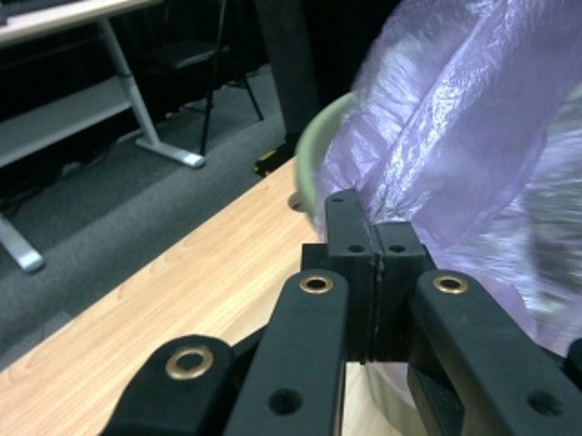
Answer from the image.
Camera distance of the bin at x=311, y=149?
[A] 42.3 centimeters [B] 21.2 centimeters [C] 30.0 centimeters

B

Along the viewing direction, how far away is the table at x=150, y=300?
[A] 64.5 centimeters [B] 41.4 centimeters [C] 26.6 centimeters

B

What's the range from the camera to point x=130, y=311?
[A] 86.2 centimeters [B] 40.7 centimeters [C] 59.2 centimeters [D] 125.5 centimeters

B

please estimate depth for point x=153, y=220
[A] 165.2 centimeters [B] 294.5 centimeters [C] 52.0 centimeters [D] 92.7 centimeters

A

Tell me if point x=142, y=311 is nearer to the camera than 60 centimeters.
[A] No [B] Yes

B

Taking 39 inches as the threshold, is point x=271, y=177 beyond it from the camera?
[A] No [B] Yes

A

